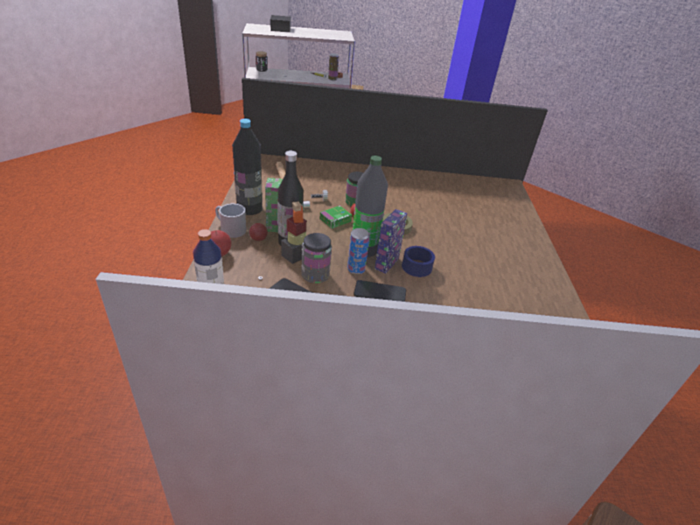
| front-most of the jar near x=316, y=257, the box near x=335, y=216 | the jar |
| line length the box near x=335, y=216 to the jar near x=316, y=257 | 0.33 meters |
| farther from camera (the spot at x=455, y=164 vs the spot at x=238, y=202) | the spot at x=455, y=164 |
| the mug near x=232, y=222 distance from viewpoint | 1.45 meters |
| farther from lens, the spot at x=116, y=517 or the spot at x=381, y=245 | the spot at x=116, y=517 |
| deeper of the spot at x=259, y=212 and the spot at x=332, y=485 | the spot at x=259, y=212 |
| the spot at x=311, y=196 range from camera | 1.69 meters |
